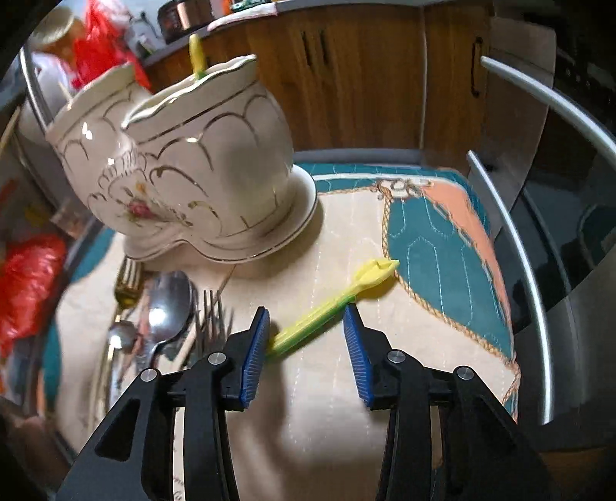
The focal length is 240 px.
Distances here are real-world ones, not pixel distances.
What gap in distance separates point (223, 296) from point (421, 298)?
0.122 m

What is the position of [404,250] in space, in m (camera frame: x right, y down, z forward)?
(0.060, -0.003, 0.142)

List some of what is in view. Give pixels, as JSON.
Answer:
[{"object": "steel oven handle", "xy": [523, 254]}]

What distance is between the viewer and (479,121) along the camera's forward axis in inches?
13.95

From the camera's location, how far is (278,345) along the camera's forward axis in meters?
0.115

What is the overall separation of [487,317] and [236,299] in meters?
0.154

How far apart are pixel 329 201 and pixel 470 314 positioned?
0.415 feet

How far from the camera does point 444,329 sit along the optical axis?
0.108m

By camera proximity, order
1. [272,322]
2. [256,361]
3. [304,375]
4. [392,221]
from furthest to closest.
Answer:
[392,221] → [272,322] → [304,375] → [256,361]

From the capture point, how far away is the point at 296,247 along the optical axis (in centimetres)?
15.9

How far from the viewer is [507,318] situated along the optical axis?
0.104 meters

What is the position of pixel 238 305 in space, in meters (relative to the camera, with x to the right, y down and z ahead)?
(-0.043, 0.031, 0.141)

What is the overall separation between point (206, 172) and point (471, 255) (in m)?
0.160

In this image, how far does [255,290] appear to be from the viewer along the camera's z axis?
5.74 inches

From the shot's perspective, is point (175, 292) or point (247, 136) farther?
point (175, 292)

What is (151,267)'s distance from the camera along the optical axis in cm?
17.7

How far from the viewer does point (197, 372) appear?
67 millimetres

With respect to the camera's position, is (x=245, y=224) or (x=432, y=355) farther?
(x=245, y=224)
